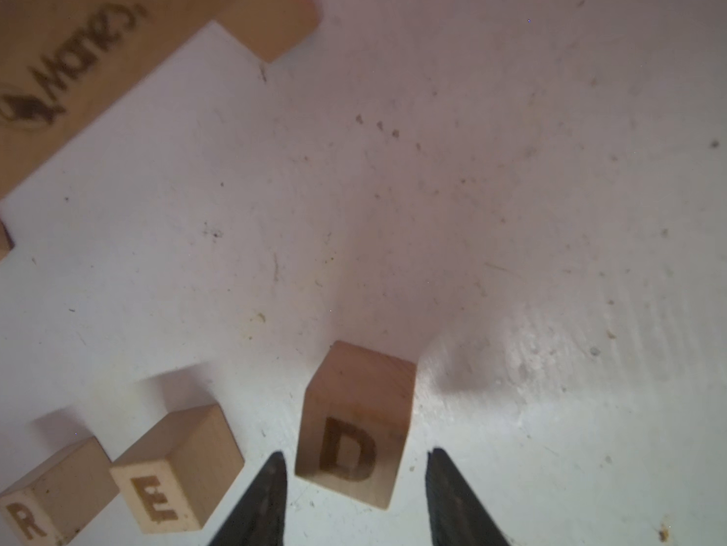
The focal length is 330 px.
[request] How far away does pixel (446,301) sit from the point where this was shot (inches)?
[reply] About 4.2 inches.
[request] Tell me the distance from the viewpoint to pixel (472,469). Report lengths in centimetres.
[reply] About 11.9 centimetres.
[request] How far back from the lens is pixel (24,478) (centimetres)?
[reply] About 15.1 centimetres.
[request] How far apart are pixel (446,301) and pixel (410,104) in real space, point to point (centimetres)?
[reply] About 5.6 centimetres.
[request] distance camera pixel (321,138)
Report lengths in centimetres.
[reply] About 10.3 centimetres.
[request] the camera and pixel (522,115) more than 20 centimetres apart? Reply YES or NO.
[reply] NO.
